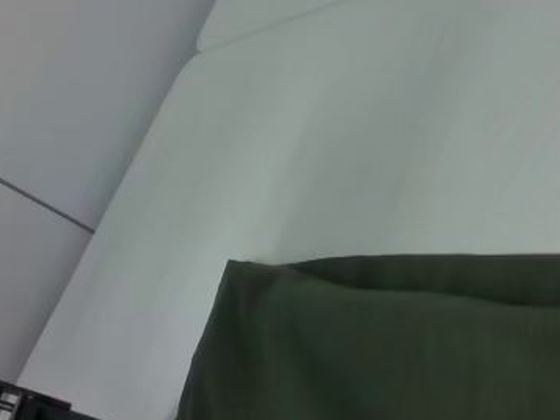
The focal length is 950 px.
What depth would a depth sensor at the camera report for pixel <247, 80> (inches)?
30.8 inches.
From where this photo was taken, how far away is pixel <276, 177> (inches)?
25.5 inches.
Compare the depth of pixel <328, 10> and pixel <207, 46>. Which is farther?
Pixel <207, 46>.
